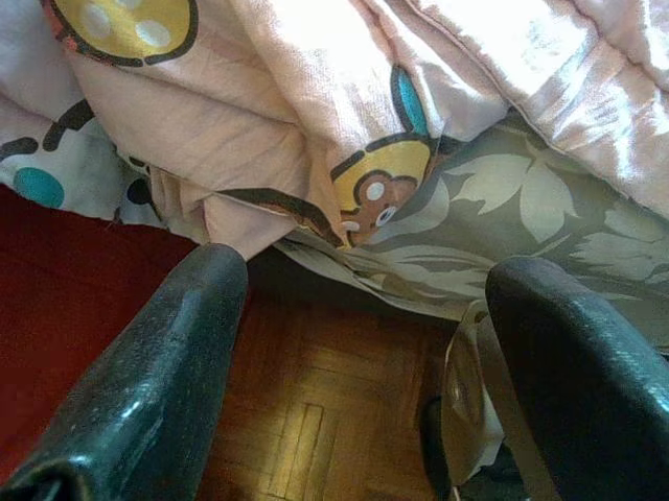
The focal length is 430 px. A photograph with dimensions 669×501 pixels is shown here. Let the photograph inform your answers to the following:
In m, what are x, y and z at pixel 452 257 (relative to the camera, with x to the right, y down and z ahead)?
(0.084, 0.005, 0.302)

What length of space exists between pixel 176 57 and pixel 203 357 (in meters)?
0.175

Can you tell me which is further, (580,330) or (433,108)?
(433,108)

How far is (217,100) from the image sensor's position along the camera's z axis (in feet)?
0.669

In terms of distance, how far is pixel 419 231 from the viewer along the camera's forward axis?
282mm

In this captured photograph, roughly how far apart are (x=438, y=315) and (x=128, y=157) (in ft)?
0.995

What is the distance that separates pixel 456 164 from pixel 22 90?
0.245 metres

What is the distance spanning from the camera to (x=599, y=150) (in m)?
0.209

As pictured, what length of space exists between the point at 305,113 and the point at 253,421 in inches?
20.82

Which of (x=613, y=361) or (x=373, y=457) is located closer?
(x=613, y=361)

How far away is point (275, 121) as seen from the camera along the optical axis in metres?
0.211

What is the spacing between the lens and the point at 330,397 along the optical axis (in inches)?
23.63

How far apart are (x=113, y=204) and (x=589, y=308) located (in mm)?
290

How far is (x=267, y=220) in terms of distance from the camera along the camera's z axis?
0.807 feet

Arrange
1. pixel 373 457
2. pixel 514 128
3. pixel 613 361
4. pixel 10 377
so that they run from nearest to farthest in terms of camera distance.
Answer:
pixel 613 361 → pixel 514 128 → pixel 10 377 → pixel 373 457

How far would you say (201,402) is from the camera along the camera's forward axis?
69mm

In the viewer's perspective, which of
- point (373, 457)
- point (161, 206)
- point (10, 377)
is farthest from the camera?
point (373, 457)

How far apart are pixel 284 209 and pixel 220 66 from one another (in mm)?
80

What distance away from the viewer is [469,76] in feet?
0.635

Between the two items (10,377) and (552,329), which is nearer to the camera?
(552,329)

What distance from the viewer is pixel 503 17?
0.631 feet

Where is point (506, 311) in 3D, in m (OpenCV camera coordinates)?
(0.038, 0.014, 0.093)

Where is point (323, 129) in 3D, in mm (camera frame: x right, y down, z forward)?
(-5, -53, 184)
